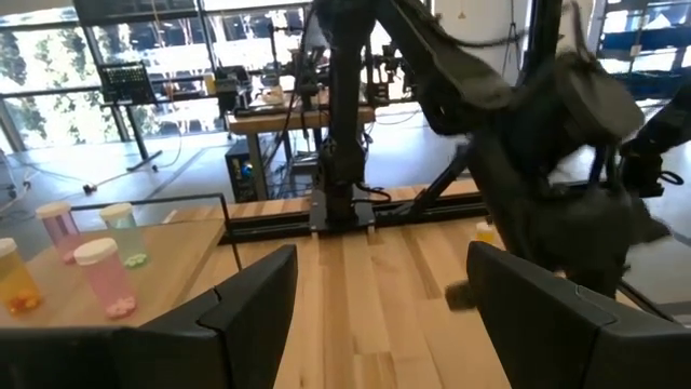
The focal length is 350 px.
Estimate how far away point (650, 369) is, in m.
0.048
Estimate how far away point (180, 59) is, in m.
4.103
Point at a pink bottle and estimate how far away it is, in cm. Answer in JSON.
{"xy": [97, 257], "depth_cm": 25.6}
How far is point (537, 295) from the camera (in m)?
0.072
